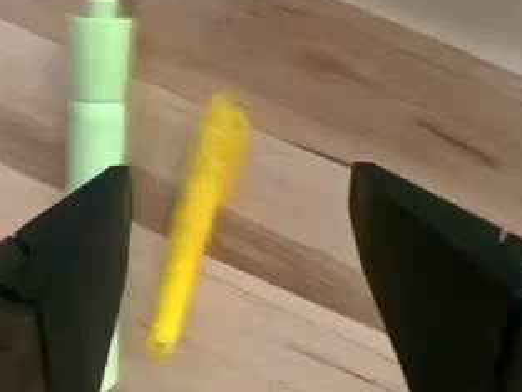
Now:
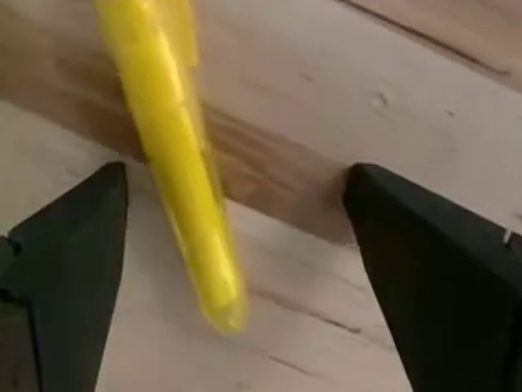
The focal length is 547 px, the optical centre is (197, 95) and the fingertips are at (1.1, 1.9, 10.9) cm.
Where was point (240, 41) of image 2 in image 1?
[280, 188]
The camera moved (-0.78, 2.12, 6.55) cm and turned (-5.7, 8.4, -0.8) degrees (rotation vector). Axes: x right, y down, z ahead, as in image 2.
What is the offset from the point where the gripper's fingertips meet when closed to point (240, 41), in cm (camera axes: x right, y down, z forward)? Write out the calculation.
Same point in image 1: (280, 188)
Lens distortion: small
With the camera's turn undone = (280, 188) rotated by (5.7, -8.4, 0.8) degrees = (198, 133)
Shift in y = 133 − 41 = 92 px
Pixels from centre = 133 − 95 = 38 px
Depth = (focal length × move down − pixels from centre × move ahead) ÷ shift = (547 × 2.12 − 38 × 6.55) ÷ 92 = (1159.64 − 248.9) ÷ 92 = 910.74 ÷ 92 = 9.9 cm
Right of the camera = (x − centre x) × depth ÷ focal length = (240 − 197) × 9.9 ÷ 547 = 0.8 cm
Down from the camera = (y − centre y) × depth ÷ focal length = (41 − 95) × 9.9 ÷ 547 = -1.0 cm
Offset = (right, down, depth) − fingertips = (0.8, -1.0, 9.9) − (1.1, 1.9, 10.9) = (-0.3, -2.9, -1.0) cm
Would closing now pinch that exact spot? no
